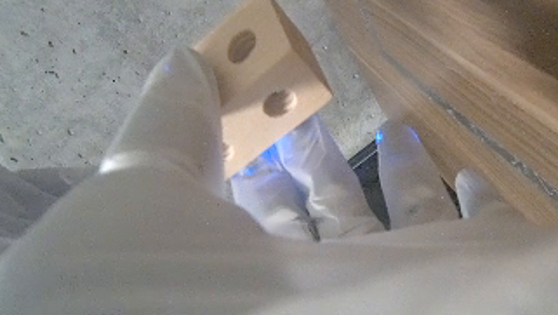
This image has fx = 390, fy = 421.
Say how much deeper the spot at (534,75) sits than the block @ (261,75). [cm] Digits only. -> 7.9
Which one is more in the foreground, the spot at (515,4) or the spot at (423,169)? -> spot at (423,169)
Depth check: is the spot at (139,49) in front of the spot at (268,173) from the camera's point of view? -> no
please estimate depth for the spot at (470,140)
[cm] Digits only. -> 37.1
